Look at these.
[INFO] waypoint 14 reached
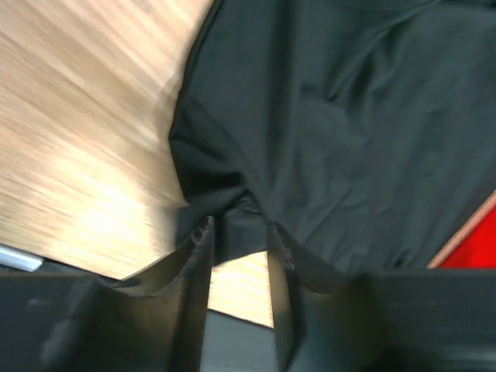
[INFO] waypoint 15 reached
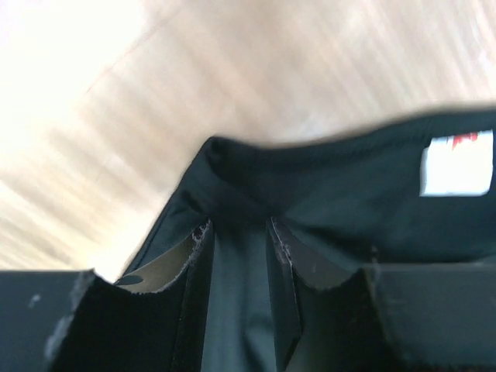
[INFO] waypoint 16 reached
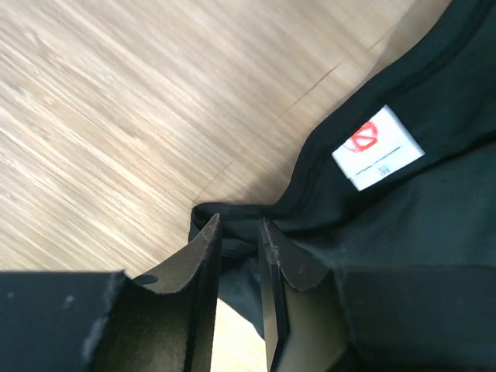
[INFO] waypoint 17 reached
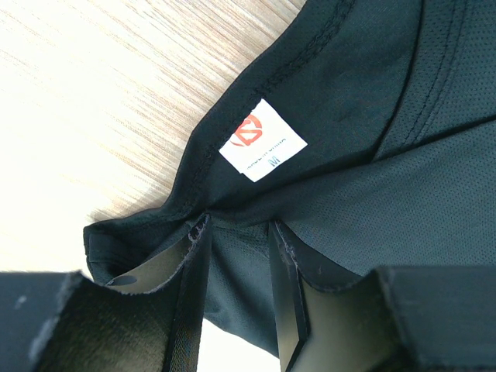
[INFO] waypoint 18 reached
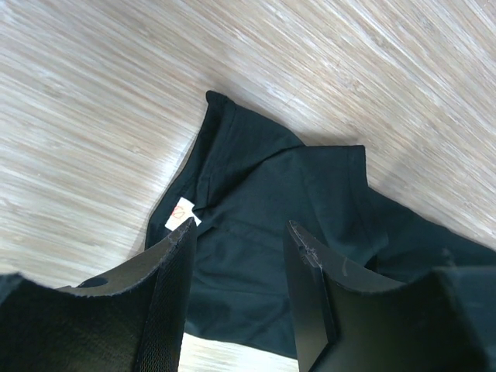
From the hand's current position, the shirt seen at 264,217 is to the right.
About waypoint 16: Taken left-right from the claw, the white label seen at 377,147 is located 6 centimeters right.
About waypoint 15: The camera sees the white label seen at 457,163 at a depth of 14 centimeters.
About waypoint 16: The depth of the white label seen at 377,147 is 13 centimeters.
